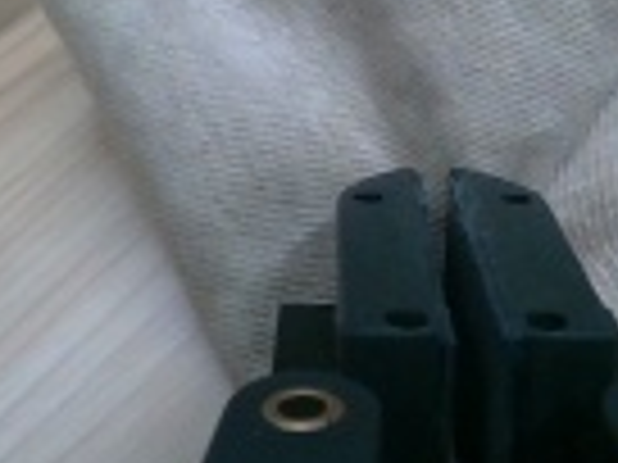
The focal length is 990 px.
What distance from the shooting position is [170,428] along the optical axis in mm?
112

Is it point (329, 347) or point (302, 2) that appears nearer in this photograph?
point (329, 347)

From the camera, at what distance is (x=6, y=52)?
0.450 ft

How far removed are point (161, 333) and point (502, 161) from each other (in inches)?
1.70

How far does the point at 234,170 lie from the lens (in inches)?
4.03

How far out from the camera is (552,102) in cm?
10.2

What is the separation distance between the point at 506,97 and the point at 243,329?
36mm

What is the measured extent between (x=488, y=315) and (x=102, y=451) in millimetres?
54

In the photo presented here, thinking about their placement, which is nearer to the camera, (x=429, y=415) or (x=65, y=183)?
(x=429, y=415)

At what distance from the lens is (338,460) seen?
0.210 feet

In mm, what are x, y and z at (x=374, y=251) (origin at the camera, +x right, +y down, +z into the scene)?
(6, 2, 84)

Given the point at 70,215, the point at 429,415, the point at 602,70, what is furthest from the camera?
the point at 70,215

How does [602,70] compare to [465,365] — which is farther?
[602,70]

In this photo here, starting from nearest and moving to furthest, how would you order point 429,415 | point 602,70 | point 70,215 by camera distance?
point 429,415 → point 602,70 → point 70,215

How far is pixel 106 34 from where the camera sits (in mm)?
109

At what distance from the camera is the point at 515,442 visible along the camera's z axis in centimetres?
7.3

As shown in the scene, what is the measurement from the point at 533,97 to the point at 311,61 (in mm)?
24

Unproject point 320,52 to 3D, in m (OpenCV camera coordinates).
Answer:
(0.001, -0.020, 0.107)

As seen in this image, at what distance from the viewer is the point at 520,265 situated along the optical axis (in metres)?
0.081

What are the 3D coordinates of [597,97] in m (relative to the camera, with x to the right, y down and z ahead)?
(0.031, -0.014, 0.104)

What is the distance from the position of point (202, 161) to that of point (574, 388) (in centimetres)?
4.7

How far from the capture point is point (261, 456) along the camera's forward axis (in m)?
0.065
